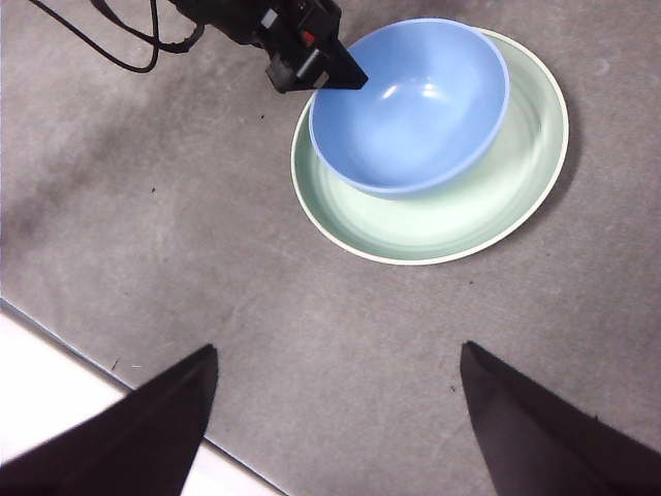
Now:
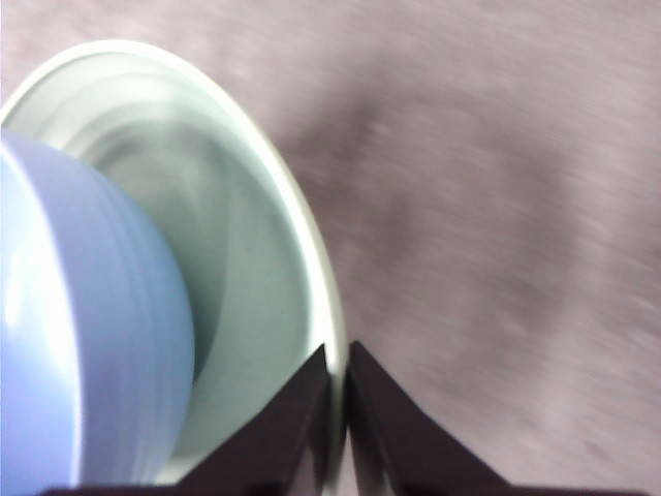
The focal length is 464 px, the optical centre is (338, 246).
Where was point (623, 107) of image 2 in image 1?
[548, 26]
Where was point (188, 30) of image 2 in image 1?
out of view
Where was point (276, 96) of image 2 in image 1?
out of view
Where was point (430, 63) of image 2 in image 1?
out of view
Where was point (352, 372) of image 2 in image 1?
on the gripper
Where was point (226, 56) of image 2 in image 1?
out of view
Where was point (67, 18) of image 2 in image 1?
out of view
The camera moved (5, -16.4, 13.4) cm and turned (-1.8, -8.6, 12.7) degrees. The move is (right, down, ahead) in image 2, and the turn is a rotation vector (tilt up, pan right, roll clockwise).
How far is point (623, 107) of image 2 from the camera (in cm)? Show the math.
In image 1: (548, 26)
Lens distortion: small
With the camera's turn undone = (548, 26) rotated by (1.8, 8.6, -12.7) degrees = (580, -63)
Disparity in y = -63 - 107 = -170 px
Pixels from centre = -63 - 246 = -309 px
Depth = (focal length * move down - pixels from centre * move ahead) / disparity = (464 * (-16.4) - (-309) * 13.4) / (-170) = (-7609.6 - (-4140.6)) / (-170) = -3469 / (-170) = 20.4 cm
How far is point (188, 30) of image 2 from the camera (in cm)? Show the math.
In image 1: out of view, so can't triangulate
Estimated depth ~ 37.9 cm
